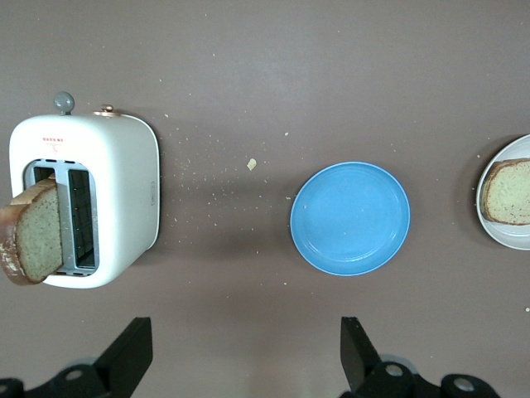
In camera depth, does carrying the toaster to the blue plate at (350, 215) take it farther from the lens or closer to the lens?
Farther
Toward the bread slice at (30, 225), does the toaster need to move up or down in the image?
Down
In the frame, is the blue plate at (350, 215) to the right or to the left of the bread slice?
Right
Which way, left or right, should the toaster be dragged across the image to reach the blue plate at (350, 215)?
Right
If the robot picked up the blue plate at (350, 215) and carried it to the bread slice, would that object end up farther from the camera or closer to it than where it started?
Closer
